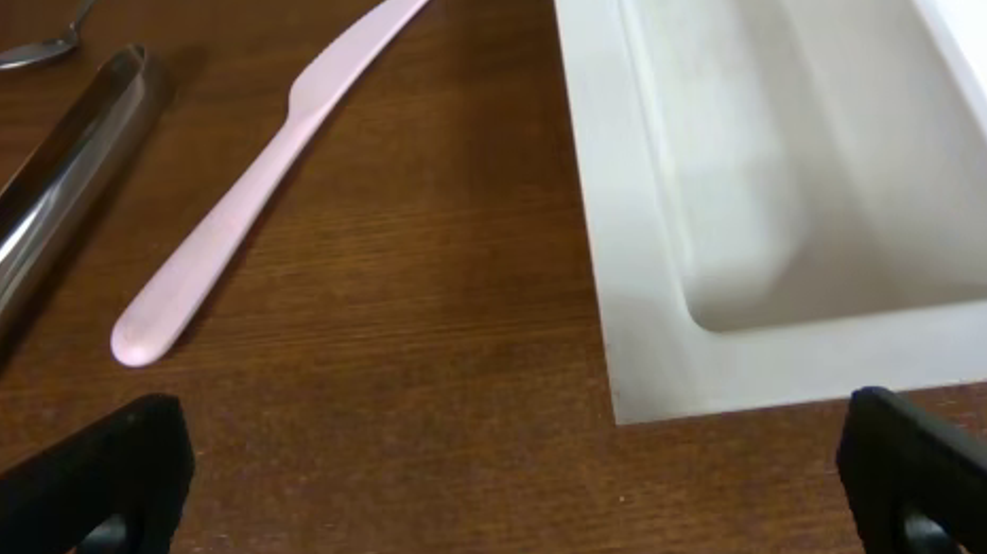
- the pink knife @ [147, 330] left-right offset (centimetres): left: 12
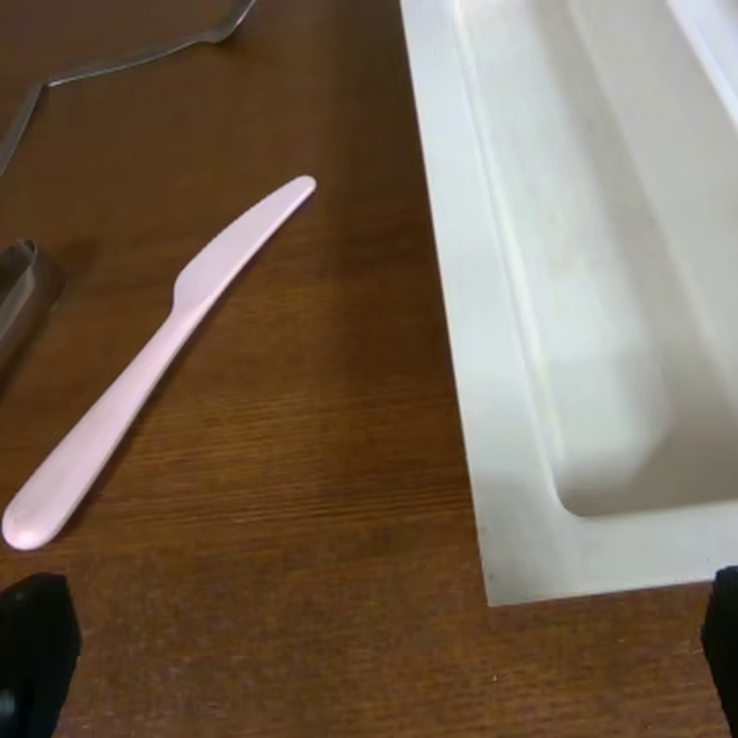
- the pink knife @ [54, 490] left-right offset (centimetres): left: 11
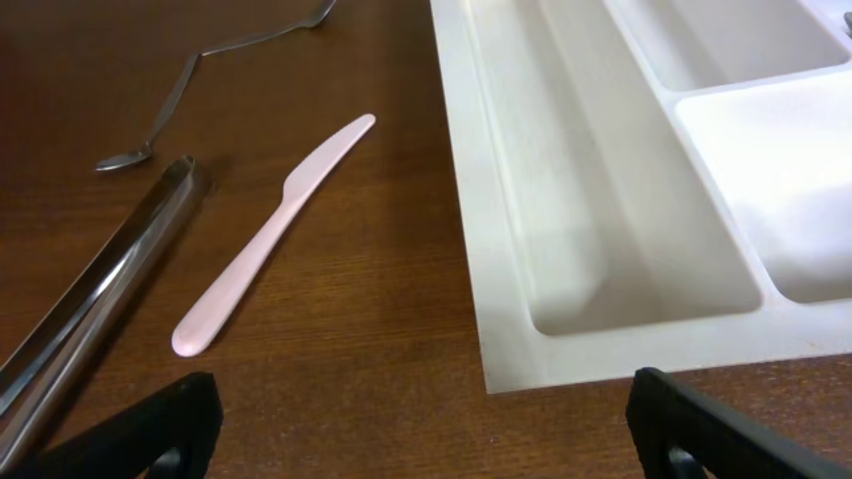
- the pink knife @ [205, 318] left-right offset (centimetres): left: 11
